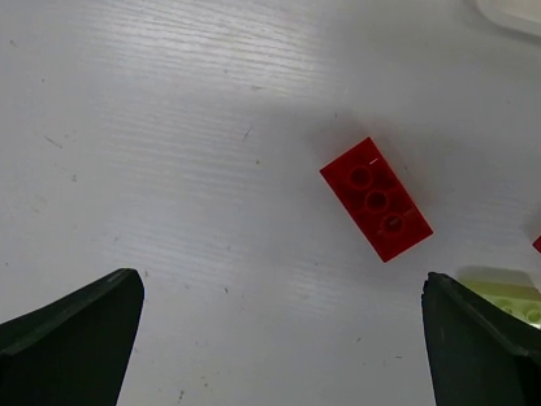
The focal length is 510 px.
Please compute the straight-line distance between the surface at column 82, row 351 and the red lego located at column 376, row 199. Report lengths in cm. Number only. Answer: 18.8
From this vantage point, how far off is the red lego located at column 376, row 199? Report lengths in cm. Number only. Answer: 27.1
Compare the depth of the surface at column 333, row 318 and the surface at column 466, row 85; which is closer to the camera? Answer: surface at column 466, row 85
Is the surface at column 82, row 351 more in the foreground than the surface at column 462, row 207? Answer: yes
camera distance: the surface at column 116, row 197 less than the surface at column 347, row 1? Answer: no
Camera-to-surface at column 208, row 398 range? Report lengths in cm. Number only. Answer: 34.4
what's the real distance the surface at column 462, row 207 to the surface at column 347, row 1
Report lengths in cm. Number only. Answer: 12.8
